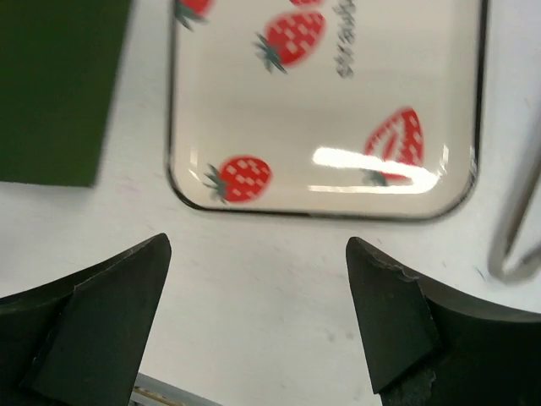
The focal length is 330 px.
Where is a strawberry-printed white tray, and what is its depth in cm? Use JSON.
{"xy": [331, 107], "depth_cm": 29.4}
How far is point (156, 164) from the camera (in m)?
0.347
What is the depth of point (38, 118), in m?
0.260
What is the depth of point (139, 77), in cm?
35.1
